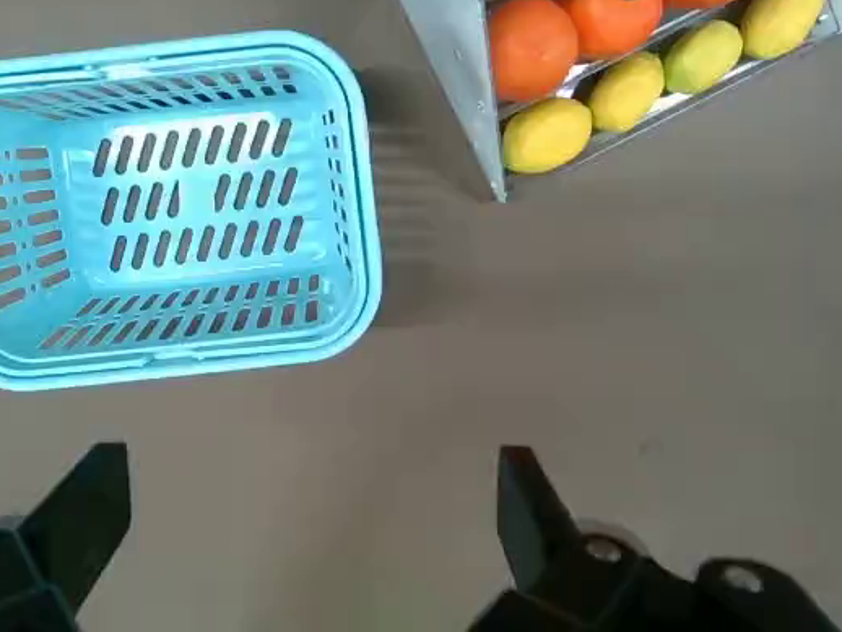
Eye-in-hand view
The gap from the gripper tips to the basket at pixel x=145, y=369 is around 333 mm.
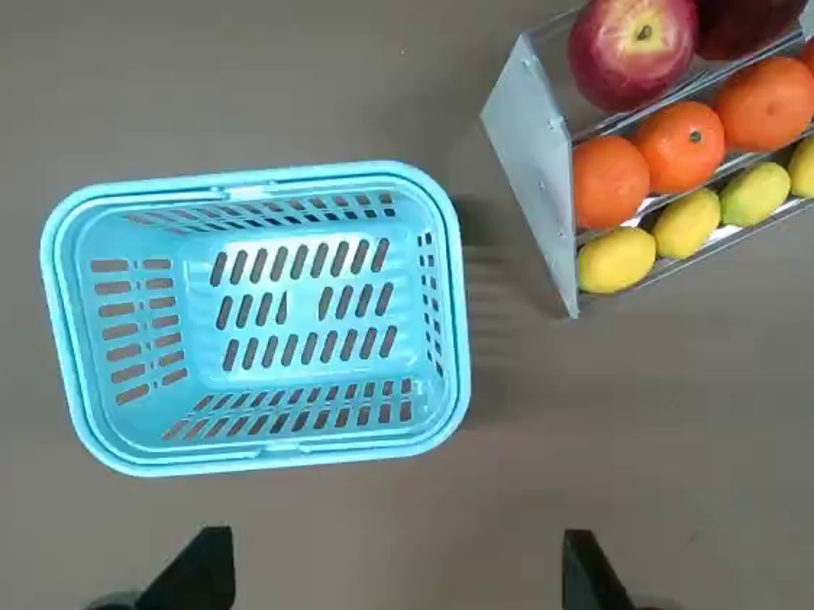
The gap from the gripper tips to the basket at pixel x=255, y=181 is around 345 mm.
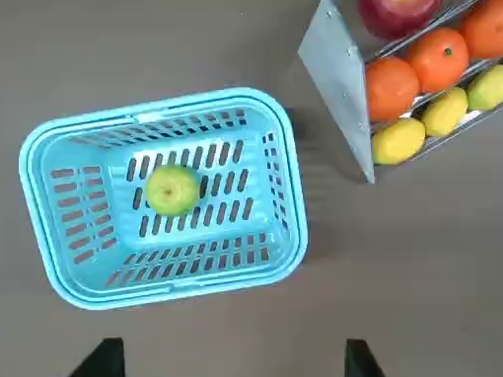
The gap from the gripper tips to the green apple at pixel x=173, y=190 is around 432 mm.
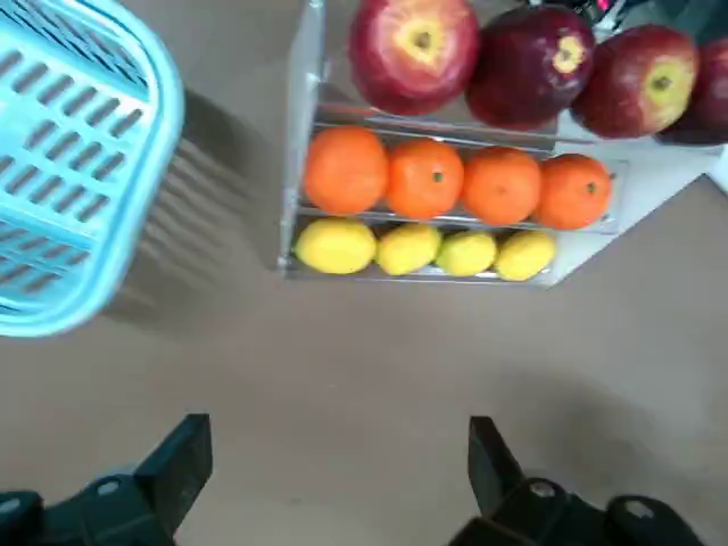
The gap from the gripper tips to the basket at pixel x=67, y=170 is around 437 mm.
